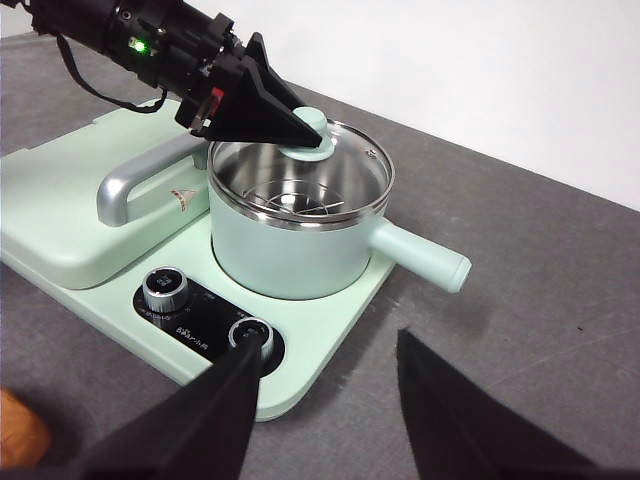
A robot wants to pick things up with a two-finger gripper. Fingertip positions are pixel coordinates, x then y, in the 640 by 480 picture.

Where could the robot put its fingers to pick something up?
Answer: [[130, 311], [199, 279]]

